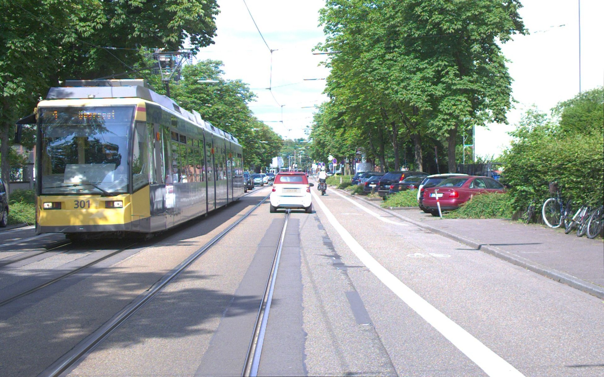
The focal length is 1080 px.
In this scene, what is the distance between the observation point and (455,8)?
4335 cm

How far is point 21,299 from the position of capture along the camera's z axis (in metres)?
13.2

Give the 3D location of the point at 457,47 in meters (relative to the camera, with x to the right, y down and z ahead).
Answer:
(6.51, -5.65, 44.61)

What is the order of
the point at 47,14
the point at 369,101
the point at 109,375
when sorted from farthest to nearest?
the point at 369,101 → the point at 47,14 → the point at 109,375

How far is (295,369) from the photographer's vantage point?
27.7 ft

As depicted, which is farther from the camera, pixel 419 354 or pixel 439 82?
pixel 439 82

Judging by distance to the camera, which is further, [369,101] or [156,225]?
[369,101]

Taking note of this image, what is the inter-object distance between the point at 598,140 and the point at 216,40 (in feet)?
100

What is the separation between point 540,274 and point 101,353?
9.05 m

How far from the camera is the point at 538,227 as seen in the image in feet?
88.9

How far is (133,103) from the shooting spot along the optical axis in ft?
71.3

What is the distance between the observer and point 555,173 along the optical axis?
87.6ft

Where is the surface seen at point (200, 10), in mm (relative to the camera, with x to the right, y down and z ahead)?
(-3959, -6890, 42934)

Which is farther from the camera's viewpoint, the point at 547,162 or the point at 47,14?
the point at 47,14

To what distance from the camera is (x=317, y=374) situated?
8.06 m

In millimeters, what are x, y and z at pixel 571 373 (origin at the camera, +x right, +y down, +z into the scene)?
(2086, 1443, 8281)

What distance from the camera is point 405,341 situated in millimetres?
9716

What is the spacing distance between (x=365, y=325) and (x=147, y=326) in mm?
2175

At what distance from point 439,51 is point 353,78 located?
2924 centimetres

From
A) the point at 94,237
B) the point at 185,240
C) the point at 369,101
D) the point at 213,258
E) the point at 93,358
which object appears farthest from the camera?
the point at 369,101

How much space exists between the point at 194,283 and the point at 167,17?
30431 mm

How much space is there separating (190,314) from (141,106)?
34.6 feet

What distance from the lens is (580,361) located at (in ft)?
28.6
